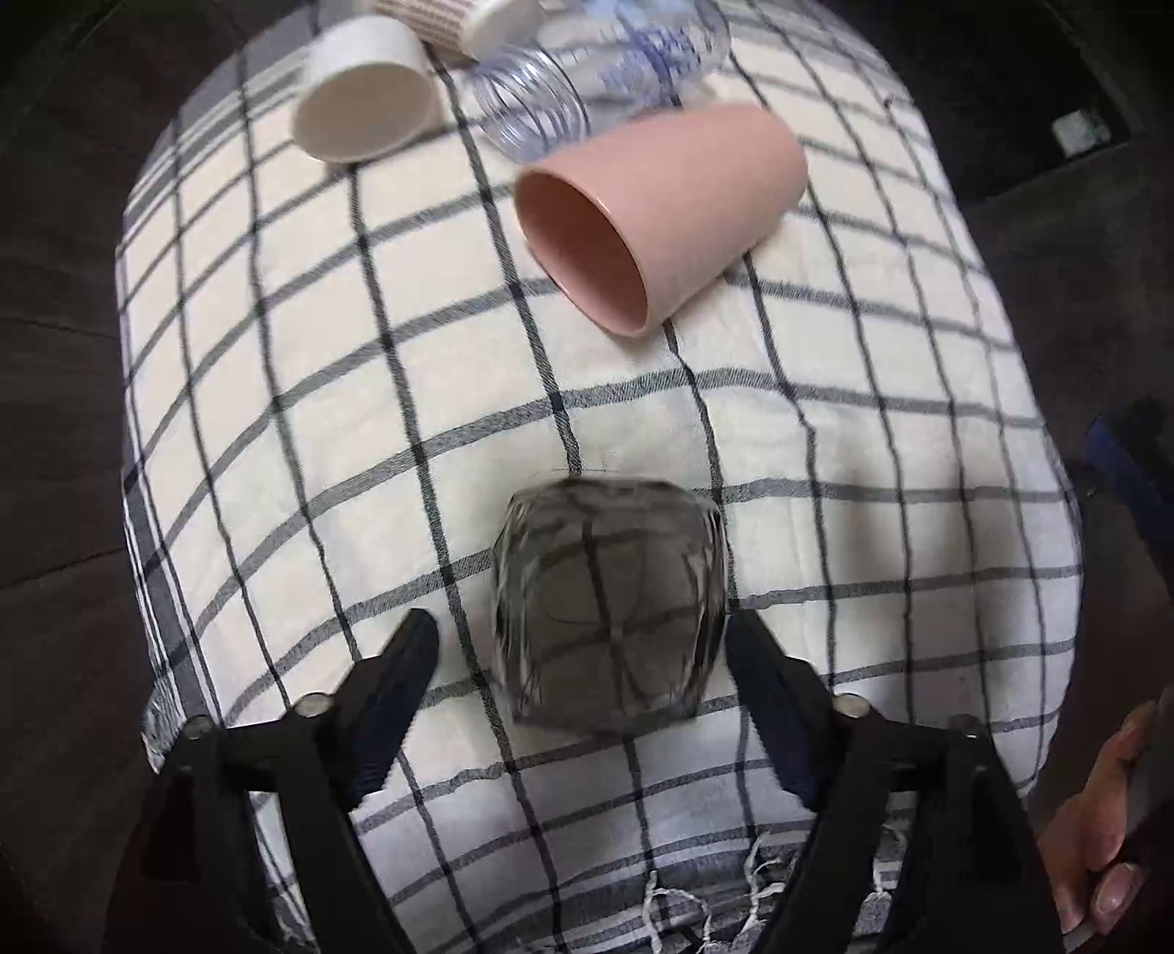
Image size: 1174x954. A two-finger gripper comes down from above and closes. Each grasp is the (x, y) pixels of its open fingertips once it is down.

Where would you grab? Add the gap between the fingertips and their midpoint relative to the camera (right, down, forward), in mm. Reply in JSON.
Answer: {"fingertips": [[486, 647], [710, 641]], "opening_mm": 89, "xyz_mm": [7, 58, 167]}

